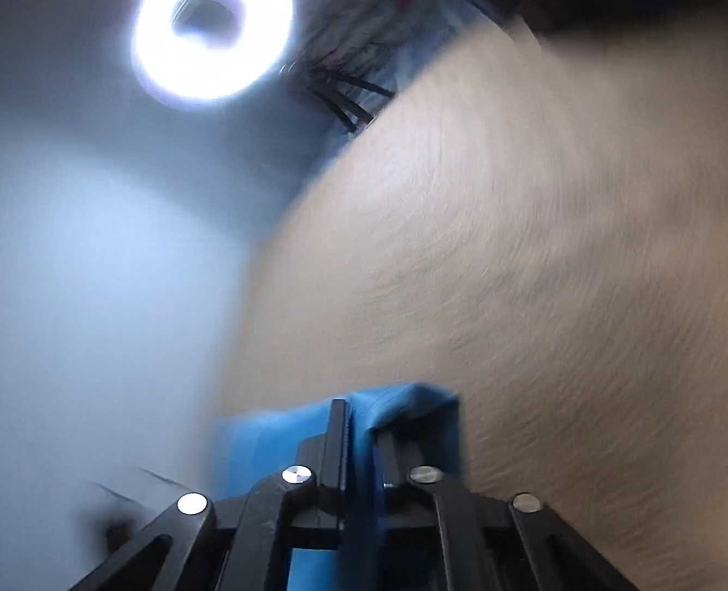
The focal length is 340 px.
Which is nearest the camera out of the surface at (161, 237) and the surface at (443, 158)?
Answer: Pretty sure it's the surface at (443, 158).
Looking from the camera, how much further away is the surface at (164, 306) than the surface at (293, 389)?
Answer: The surface at (164, 306) is farther by 12.3 in.
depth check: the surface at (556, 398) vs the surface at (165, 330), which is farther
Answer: the surface at (165, 330)
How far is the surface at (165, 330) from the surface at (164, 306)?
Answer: 1.9 in
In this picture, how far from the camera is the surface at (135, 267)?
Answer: Approximately 21.4 in.
